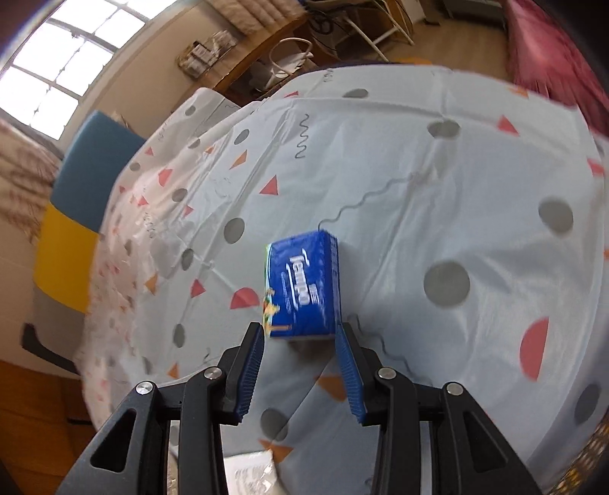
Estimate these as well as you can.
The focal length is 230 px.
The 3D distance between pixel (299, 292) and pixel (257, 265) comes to 0.087 meters.
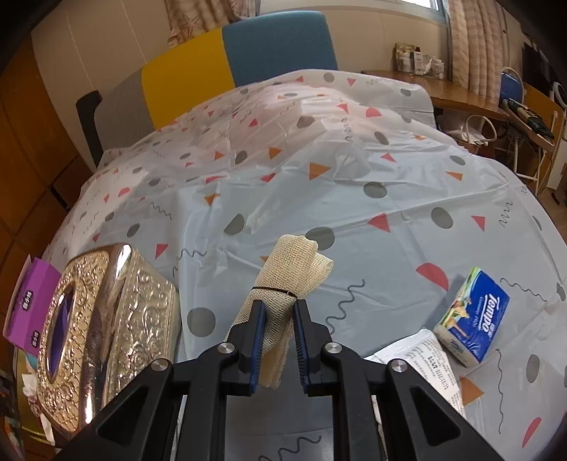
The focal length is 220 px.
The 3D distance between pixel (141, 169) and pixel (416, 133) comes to 0.649 meters.
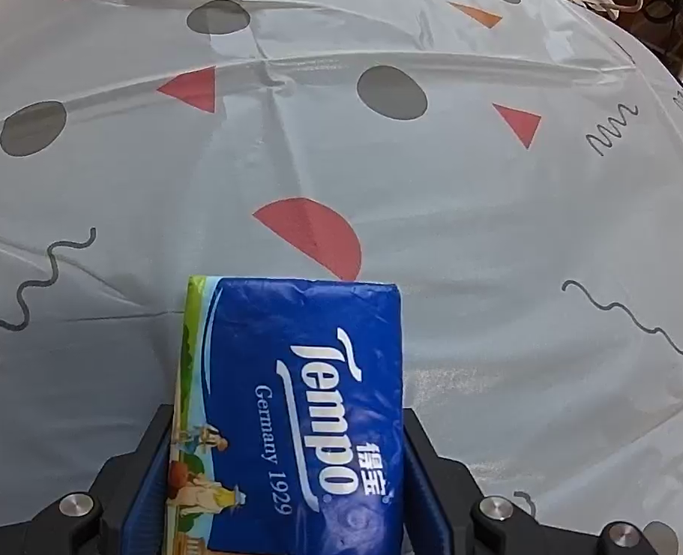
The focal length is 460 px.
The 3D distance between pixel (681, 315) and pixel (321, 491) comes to 0.178 meters.
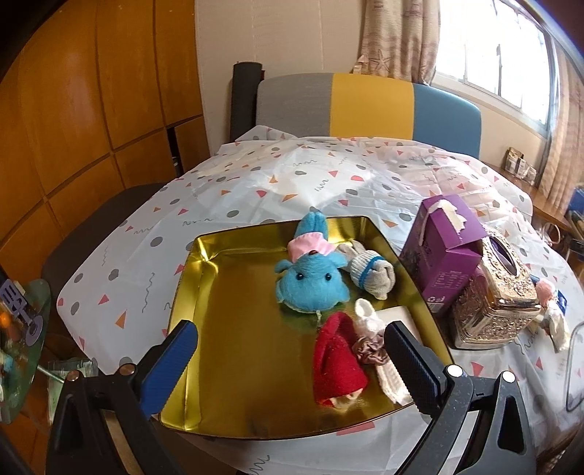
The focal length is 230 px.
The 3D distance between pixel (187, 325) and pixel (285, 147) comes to 0.807 meters.
